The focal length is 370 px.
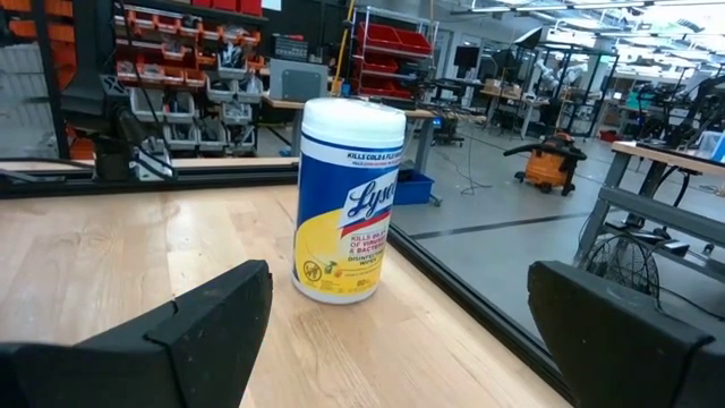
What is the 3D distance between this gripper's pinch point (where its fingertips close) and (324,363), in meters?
0.255

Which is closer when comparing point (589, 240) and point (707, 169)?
point (707, 169)

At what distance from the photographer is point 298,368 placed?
0.318 m

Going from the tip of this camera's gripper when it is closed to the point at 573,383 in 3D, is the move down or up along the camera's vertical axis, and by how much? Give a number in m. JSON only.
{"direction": "down", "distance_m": 0.023}

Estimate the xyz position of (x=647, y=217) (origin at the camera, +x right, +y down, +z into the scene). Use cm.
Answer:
(167.1, 6.9, 212.5)

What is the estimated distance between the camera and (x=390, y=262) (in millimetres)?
508

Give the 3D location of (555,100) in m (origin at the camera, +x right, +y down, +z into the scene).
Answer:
(2.718, -1.494, 5.139)

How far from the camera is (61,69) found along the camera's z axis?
2017mm

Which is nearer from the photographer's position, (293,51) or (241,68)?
(241,68)

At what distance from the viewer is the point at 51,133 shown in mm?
2175

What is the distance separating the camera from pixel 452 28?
205.39 inches

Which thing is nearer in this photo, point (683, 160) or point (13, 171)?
point (13, 171)

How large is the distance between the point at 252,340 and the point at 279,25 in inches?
183.69

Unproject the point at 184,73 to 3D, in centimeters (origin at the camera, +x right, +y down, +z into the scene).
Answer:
(-96.9, -71.0, 194.0)

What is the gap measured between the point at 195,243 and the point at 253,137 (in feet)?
6.126

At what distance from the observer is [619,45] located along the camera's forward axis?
508.4 centimetres

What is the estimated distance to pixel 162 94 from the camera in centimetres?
195.0

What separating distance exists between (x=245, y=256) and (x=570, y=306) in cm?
43.8

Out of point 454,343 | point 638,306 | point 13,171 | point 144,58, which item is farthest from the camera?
point 144,58

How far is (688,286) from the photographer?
2.292 meters

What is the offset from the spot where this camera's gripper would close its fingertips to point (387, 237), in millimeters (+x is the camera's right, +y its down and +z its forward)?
(26, 31, 456)

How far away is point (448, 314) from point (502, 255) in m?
2.079

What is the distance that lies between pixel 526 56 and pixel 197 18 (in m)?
4.770

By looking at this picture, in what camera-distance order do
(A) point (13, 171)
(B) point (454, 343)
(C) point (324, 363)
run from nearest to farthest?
(C) point (324, 363), (B) point (454, 343), (A) point (13, 171)

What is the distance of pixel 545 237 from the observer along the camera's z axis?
105.74 inches

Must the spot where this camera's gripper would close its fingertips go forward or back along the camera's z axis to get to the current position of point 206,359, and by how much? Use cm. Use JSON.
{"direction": "back", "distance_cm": 4.0}

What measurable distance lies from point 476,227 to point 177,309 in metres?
2.772
